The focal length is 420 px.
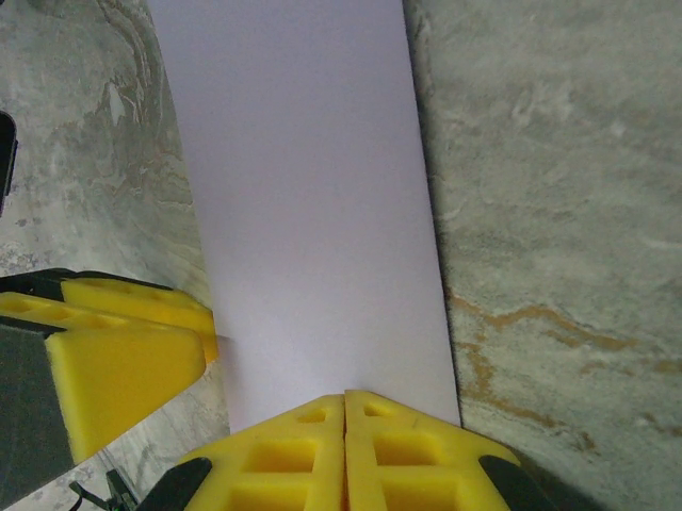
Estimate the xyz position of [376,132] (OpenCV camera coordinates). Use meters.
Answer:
(0.006, -0.022, 0.074)

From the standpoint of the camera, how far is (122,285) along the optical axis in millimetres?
160

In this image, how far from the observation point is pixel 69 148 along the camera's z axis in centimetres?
28.8

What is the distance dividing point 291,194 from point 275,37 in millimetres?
34

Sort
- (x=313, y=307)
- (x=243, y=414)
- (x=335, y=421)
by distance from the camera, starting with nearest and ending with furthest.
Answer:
1. (x=335, y=421)
2. (x=313, y=307)
3. (x=243, y=414)

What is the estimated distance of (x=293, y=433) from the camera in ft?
0.235

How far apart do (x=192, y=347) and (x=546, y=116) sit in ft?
0.372

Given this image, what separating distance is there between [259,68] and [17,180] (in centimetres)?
70.4

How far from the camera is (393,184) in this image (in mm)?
74

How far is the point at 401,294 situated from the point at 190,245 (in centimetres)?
10.2

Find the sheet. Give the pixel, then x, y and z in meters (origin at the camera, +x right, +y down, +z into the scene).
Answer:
(309,192), at (-0.007, -0.014, 0.092)

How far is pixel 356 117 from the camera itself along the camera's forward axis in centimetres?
7.7

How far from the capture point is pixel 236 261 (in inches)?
4.97

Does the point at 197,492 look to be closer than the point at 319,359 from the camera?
Yes

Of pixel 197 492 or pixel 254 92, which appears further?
pixel 254 92

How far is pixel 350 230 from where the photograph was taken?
8.5 cm

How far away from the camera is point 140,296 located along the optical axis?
151 millimetres

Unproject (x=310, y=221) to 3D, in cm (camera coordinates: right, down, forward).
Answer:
(-0.7, -0.8, 9.4)
